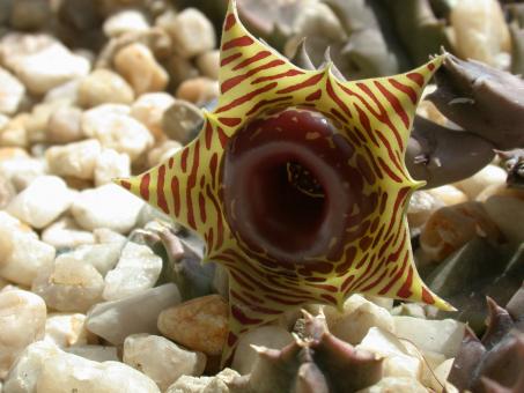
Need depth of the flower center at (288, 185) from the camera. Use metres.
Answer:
Estimated at 0.18 metres.
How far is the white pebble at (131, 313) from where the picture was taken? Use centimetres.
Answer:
About 19 centimetres.
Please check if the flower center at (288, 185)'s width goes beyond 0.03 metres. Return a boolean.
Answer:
false
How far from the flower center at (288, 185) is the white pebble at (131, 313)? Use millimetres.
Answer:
About 31 millimetres, straight-line.
